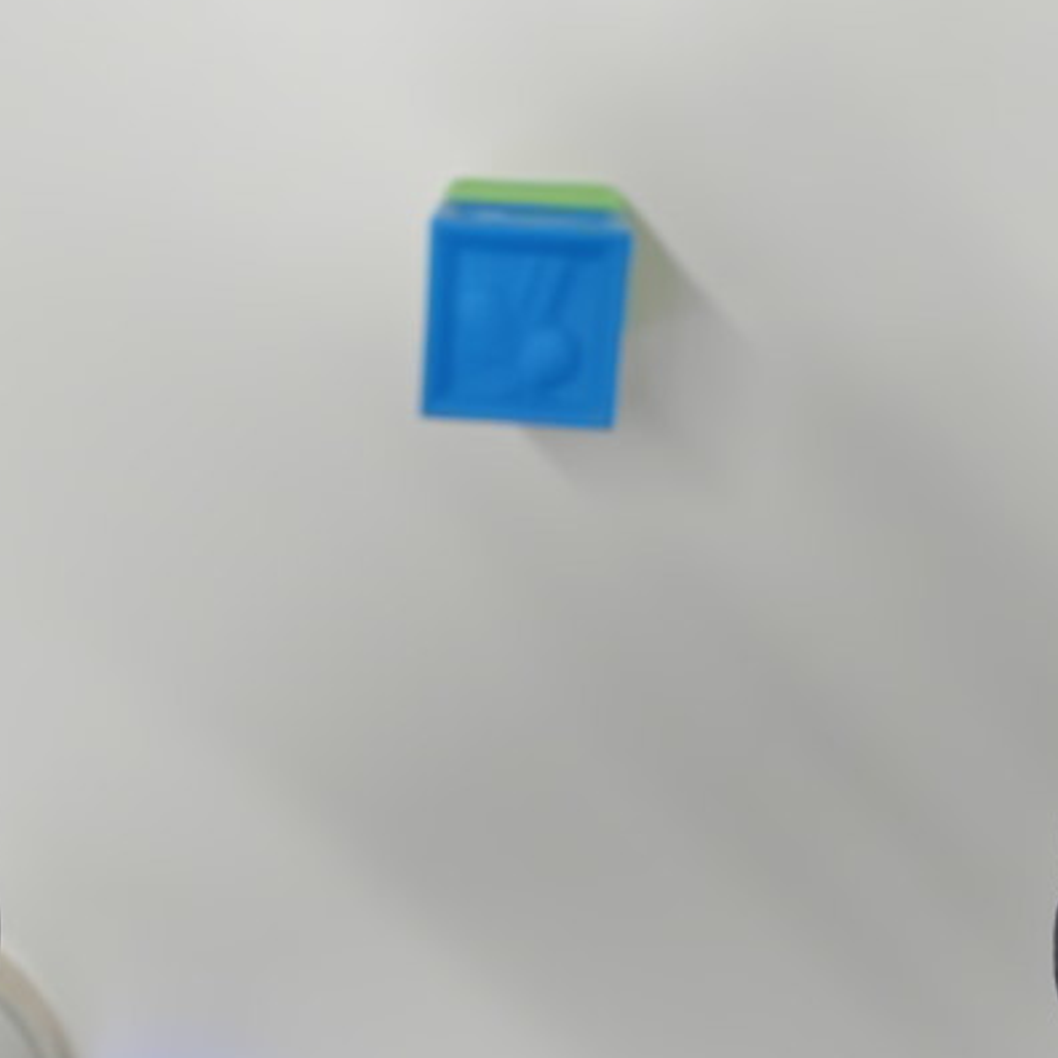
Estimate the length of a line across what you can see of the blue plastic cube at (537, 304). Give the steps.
Actual size ≈ 5.2 cm
Endpoints: (431, 298), (623, 309)
Size in the image = √((623 - 431)² + (309 - 298)²) = 192 px
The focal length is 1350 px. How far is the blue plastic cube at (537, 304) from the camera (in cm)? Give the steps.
Depth = focal length × actual size / size in the image = 1350 × 5.2 / 192 = 36.6 cm
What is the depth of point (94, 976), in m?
0.53
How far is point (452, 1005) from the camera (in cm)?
54.0
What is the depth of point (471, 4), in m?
0.44
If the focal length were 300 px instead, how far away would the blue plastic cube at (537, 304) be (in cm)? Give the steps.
Depth = focal length × actual size / size in the image = 300 × 5.2 / 192 = 8.1 cm
